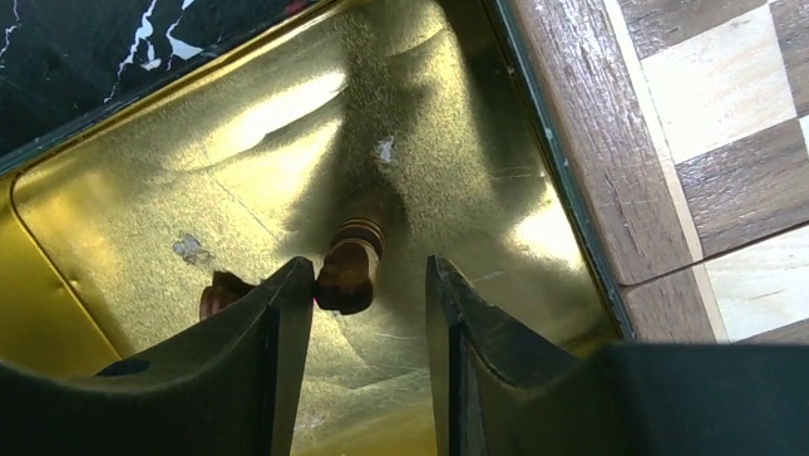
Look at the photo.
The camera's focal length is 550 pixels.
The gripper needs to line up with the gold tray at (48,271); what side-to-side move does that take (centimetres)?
11.3 centimetres left
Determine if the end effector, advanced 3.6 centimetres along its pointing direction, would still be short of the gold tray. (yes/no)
no
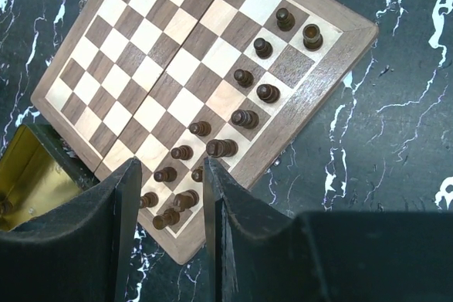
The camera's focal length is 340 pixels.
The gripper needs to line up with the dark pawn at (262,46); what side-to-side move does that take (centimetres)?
7.5 centimetres right
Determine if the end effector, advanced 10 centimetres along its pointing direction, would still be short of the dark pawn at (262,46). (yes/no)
yes
